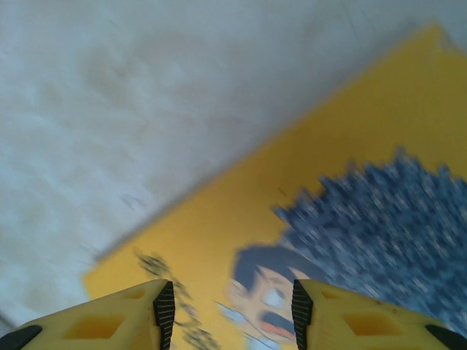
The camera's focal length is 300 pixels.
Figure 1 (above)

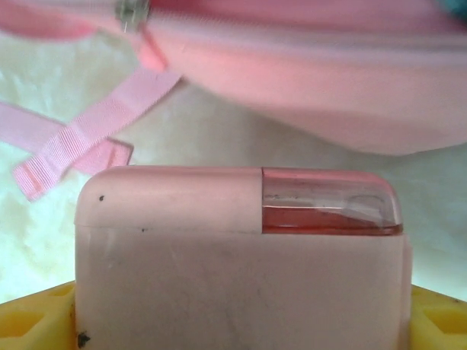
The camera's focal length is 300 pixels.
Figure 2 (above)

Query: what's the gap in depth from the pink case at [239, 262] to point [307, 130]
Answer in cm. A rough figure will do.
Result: Approx. 11 cm.
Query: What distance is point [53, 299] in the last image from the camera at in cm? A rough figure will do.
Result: Approx. 8 cm.
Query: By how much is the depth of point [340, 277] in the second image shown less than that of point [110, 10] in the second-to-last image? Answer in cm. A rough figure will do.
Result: 10 cm.
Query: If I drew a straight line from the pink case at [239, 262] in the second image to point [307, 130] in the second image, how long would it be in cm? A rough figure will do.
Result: Approx. 13 cm.
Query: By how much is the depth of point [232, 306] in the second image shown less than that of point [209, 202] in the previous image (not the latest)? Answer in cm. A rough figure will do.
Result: 9 cm.
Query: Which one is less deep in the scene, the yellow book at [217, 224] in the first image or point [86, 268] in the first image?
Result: The yellow book at [217, 224] in the first image.
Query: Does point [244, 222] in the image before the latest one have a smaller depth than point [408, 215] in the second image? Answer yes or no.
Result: Yes.
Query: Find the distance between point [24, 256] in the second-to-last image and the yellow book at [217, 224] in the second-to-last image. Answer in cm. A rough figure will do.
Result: Approx. 17 cm.
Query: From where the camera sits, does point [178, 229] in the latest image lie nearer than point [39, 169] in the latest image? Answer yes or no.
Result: Yes.
